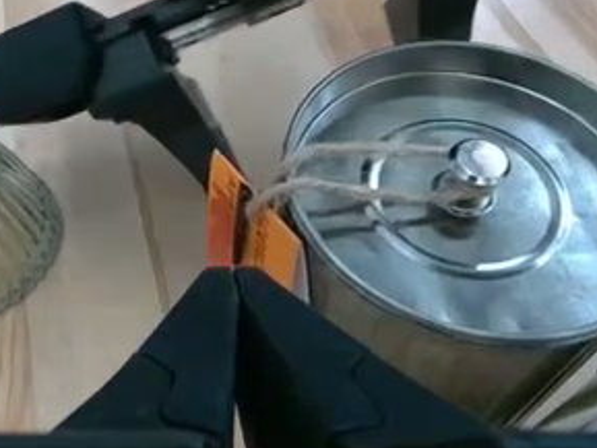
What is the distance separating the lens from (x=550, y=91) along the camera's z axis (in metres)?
0.173

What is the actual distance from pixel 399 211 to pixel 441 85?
4.0cm

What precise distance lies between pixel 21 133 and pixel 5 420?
0.410ft

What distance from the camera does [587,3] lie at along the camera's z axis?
13.09 inches

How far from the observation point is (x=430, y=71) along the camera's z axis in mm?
173

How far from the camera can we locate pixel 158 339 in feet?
0.255

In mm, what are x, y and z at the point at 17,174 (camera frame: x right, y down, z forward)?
(-98, -17, 221)

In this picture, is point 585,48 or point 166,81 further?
point 585,48

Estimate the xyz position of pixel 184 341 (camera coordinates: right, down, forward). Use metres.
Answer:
(-0.013, 0.014, 0.077)

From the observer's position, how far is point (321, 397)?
0.067 metres

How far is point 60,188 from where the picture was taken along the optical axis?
0.833ft

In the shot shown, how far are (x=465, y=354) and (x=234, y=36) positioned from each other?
0.696 ft

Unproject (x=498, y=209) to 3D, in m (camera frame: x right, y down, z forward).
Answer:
(0.042, -0.003, 0.155)

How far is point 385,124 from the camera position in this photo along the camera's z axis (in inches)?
6.53

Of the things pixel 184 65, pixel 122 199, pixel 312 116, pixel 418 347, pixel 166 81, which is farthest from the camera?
pixel 184 65

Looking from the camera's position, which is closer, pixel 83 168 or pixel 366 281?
pixel 366 281

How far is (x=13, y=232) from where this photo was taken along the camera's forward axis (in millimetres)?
217

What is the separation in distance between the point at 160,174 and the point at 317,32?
0.355 feet

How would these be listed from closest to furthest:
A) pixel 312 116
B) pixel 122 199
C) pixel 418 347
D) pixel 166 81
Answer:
pixel 418 347
pixel 312 116
pixel 166 81
pixel 122 199

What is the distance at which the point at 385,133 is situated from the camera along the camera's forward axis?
0.539 feet
